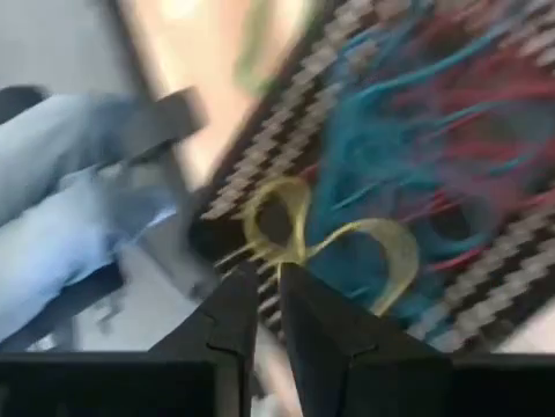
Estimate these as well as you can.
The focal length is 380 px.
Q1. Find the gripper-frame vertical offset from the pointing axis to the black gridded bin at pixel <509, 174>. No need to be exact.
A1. For the arm to point straight at the black gridded bin at pixel <509, 174>, its up/down shift in the gripper's own frame is 2 centimetres up.

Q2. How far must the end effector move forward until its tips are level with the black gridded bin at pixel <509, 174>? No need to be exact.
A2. The black gridded bin at pixel <509, 174> lies ahead of the gripper tips, along the gripper axis, by 4 centimetres.

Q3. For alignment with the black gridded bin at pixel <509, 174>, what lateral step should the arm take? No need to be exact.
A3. The arm's lateral step to align the jaws with the black gridded bin at pixel <509, 174> is 10 centimetres to the right.

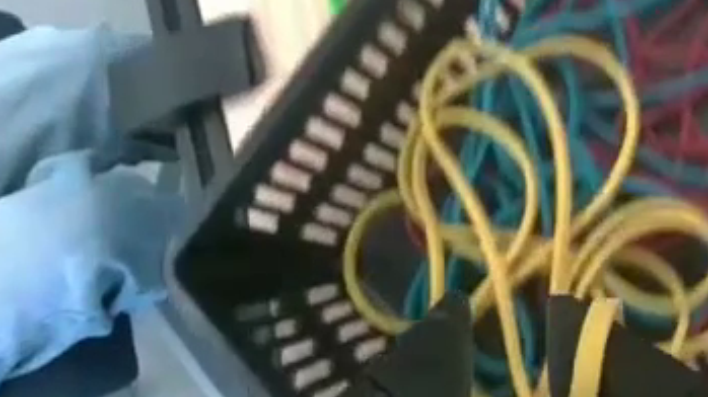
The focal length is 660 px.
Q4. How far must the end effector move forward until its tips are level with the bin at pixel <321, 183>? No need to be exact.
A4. The bin at pixel <321, 183> lies ahead of the gripper tips, along the gripper axis, by 6 centimetres.

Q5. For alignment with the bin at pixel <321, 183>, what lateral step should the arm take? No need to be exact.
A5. The arm's lateral step to align the jaws with the bin at pixel <321, 183> is 4 centimetres to the left.

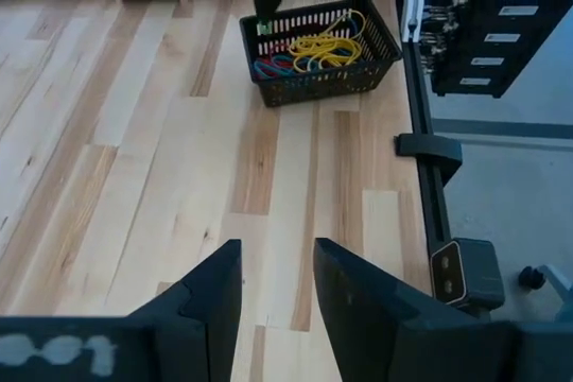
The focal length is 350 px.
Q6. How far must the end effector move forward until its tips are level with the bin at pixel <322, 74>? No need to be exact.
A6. The bin at pixel <322, 74> lies ahead of the gripper tips, along the gripper axis, by 28 centimetres.

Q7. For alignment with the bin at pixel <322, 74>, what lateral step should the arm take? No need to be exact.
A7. The arm's lateral step to align the jaws with the bin at pixel <322, 74> is 6 centimetres to the right.

